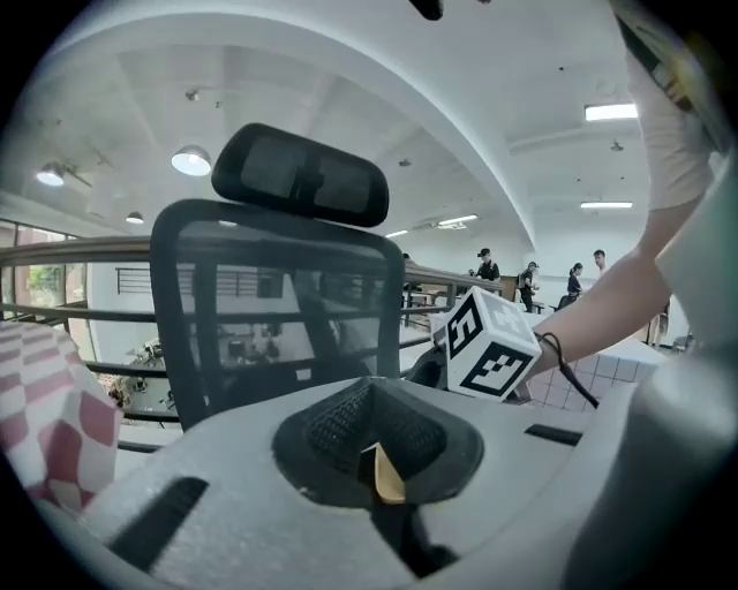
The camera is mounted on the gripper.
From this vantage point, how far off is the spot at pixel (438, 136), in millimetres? 1076 millimetres
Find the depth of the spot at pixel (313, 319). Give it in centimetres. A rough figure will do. 32 centimetres
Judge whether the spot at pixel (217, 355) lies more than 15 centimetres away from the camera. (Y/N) Y
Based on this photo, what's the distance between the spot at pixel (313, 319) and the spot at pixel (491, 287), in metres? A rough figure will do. 1.96 metres
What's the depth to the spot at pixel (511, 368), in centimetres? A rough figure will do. 12 centimetres
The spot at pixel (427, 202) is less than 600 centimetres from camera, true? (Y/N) Y
